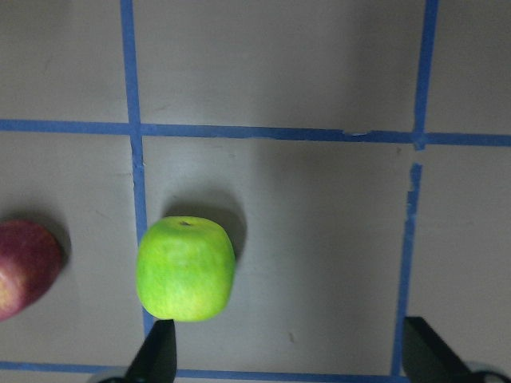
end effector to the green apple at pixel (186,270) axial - 9.9 centimetres
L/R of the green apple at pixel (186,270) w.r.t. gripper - left
